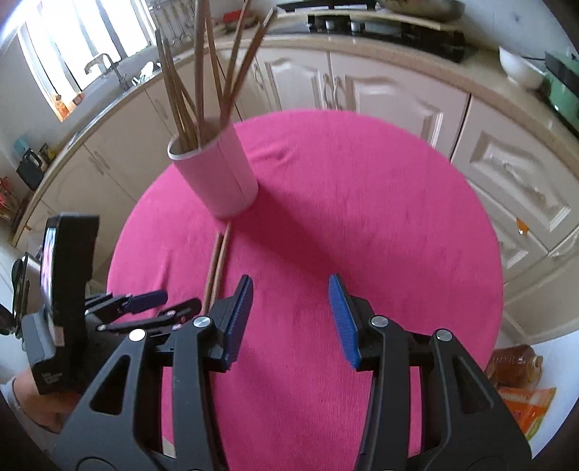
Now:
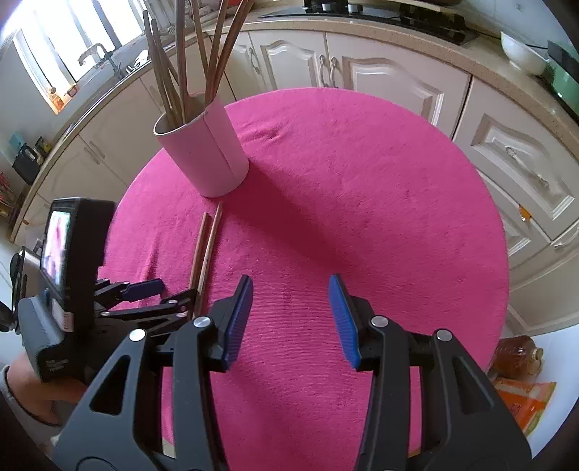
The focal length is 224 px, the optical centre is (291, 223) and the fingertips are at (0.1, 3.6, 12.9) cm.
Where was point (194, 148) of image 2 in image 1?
[207, 171]
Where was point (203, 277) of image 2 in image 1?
[214, 294]
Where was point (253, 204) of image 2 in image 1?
[263, 225]
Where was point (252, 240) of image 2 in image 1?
[262, 260]
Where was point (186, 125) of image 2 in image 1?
[201, 150]
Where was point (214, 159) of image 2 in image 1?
[227, 182]
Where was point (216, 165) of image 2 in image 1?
[228, 188]
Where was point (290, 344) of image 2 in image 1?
[299, 357]
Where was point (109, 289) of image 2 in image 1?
[111, 302]
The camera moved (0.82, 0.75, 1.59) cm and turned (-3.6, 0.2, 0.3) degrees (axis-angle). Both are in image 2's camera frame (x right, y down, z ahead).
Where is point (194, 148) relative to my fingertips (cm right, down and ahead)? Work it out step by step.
In image 1: (207, 171)
Lens distortion: too large to triangulate
Depth ≈ 19.9 cm
Right of the camera ≈ -9.6 cm
Down from the camera ≈ -7.5 cm
Offset = (right, down, depth) - fingertips = (-9.6, -7.5, 19.9) - (0.1, 3.6, 12.9) = (-9.7, -11.1, 7.0) cm
Between the fingers? no
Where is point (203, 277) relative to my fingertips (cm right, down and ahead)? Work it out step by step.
In image 1: (214, 294)
Lens distortion: too large to triangulate
Depth ≈ 21.2 cm
Right of the camera ≈ -9.0 cm
Down from the camera ≈ 5.6 cm
Offset = (right, down, depth) - fingertips = (-9.0, 5.6, 21.2) - (0.1, 3.6, 12.9) = (-9.1, 2.0, 8.3) cm
Between the fingers? no
